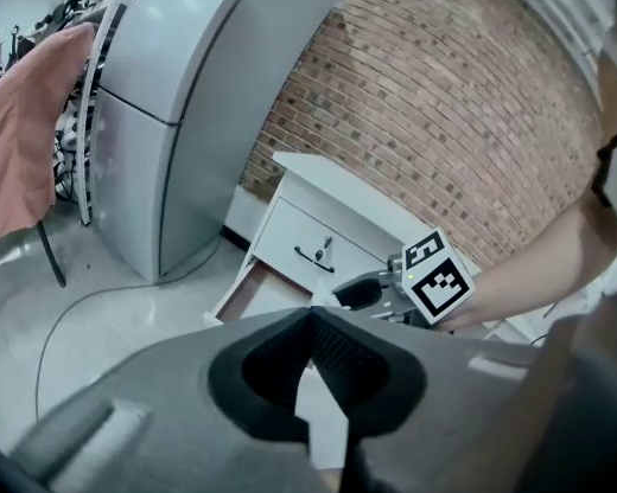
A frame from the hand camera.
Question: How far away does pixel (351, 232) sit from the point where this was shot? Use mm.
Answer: approx. 404 millimeters

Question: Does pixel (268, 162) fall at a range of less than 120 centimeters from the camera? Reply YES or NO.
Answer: YES

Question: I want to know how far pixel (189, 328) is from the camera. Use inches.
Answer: approx. 26.3 inches

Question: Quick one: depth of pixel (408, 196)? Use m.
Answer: approx. 0.840 meters

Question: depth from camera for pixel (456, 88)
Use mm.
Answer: approx. 520 millimeters

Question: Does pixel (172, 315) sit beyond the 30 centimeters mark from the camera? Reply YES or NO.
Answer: YES

